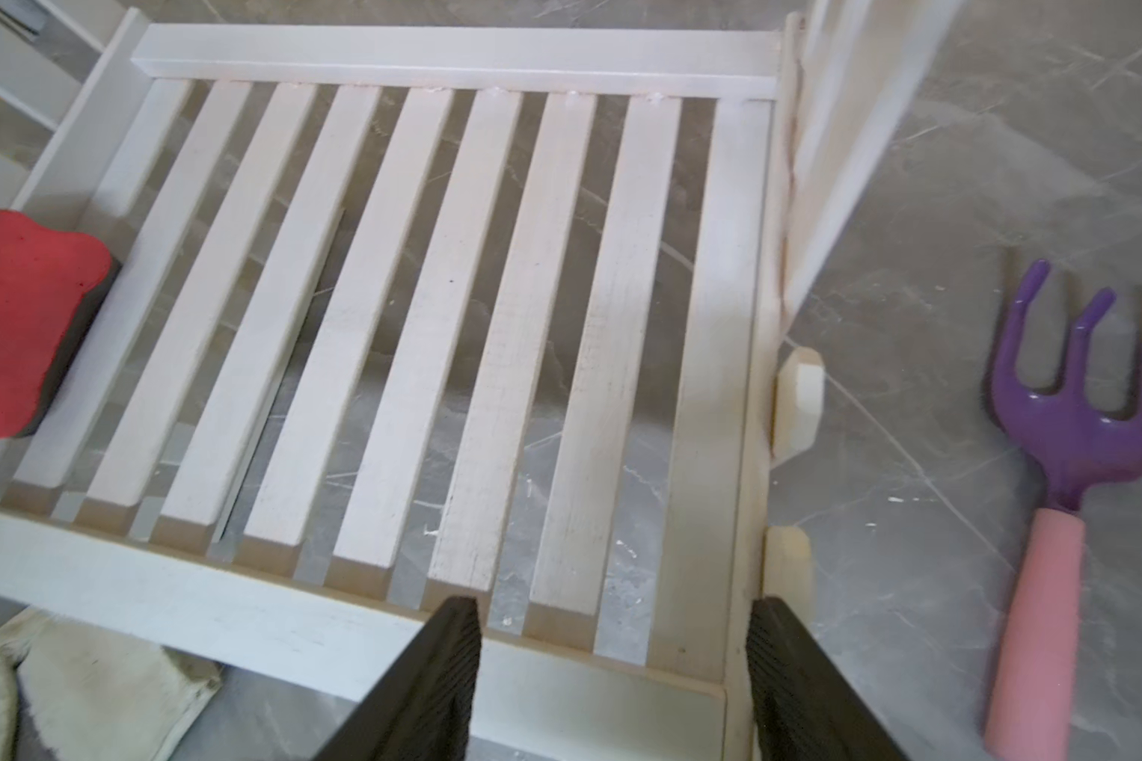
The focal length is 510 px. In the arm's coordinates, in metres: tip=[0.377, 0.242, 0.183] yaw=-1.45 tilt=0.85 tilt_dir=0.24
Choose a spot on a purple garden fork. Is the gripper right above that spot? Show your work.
Purple garden fork: at (1086, 448)
Spot straight below the gripper: (652, 578)
Gap right in the picture ~ 0.209 m
Gap up in the picture ~ 0.056 m
Picture right, in the arm's axes = (cos(yaw), sin(yaw)) = (cos(-1.45), sin(-1.45)) = (0.121, -0.993)
Picture up, in the arm's axes = (-sin(yaw), cos(yaw)) = (0.993, 0.121)
Move = gap right * picture right + gap up * picture up = 0.209 * (0.121, -0.993) + 0.056 * (0.993, 0.121) = (0.081, -0.201) m
Target = tip + move = (0.377, 0.242) + (0.081, -0.201) = (0.458, 0.041) m
Distance to move = sqrt(0.081**2 + (-0.201)**2) = 0.217 m
Lined up (within 0.02 m)? 0.217 >= 0.02, so no
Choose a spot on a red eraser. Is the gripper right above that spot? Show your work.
Red eraser: at (19, 339)
Spot straight below the gripper: (652, 578)
Gap right in the picture ~ -0.207 m
Gap up in the picture ~ 0.073 m
Picture right, in the arm's axes = (cos(yaw), sin(yaw)) = (cos(-1.45), sin(-1.45)) = (0.121, -0.993)
Picture up, in the arm's axes = (-sin(yaw), cos(yaw)) = (0.993, 0.121)
Move = gap right * picture right + gap up * picture up = -0.207 * (0.121, -0.993) + 0.073 * (0.993, 0.121) = (0.047, 0.214) m
Target = tip + move = (0.377, 0.242) + (0.047, 0.214) = (0.424, 0.456) m
Distance to move = sqrt(0.047**2 + 0.214**2) = 0.219 m
Lined up (within 0.02 m)? 0.219 >= 0.02, so no
